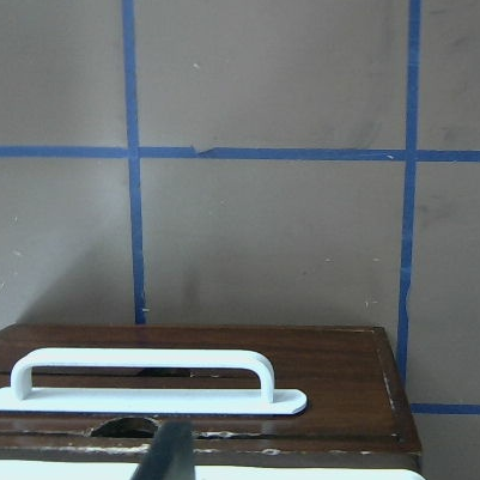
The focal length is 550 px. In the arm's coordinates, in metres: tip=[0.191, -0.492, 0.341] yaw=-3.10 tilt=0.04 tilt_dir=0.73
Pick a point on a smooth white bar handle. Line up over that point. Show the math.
Smooth white bar handle: pixel (44, 357)
Going straight down, the gripper lands at: (344, 244)
Error right in the image ≈ -0.192 m
Error up in the image ≈ -0.044 m
Image right, in the arm's axes = (cos(yaw), sin(yaw)) = (cos(-3.10), sin(-3.10)) = (-0.999, -0.042)
Image up, in the arm's axes = (-sin(yaw), cos(yaw)) = (0.042, -0.999)
Move = error right × image right + error up × image up = -0.192 × (-0.999, -0.042) + (-0.044) × (0.042, -0.999) = (0.190, 0.052) m
New position = tip + move = (0.191, -0.492) + (0.190, 0.052) = (0.381, -0.440) m
Length of the move = √(0.190² + 0.052²) = 0.197 m
Lined up to begin with (within 0.02 m)? 0.197 ≥ 0.02, so no
